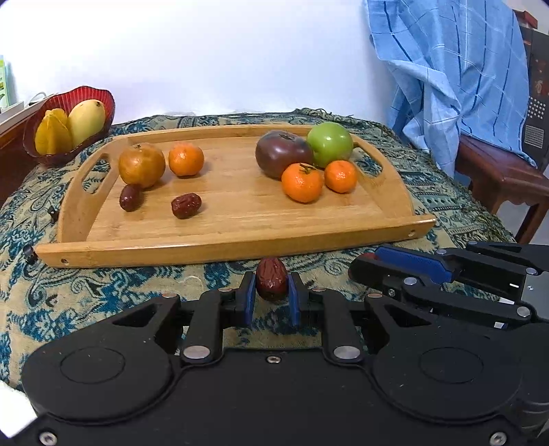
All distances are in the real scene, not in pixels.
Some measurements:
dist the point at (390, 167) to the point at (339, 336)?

roughly 25.4 centimetres

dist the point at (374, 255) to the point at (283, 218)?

roughly 9.7 centimetres

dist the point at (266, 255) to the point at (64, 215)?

roughly 19.1 centimetres

